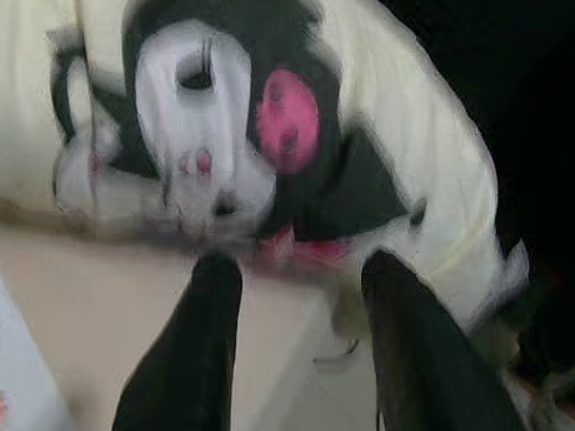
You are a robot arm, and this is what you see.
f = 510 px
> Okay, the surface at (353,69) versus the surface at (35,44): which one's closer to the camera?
the surface at (35,44)
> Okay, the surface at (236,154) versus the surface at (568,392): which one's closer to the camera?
the surface at (236,154)
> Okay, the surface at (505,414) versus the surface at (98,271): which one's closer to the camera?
the surface at (505,414)
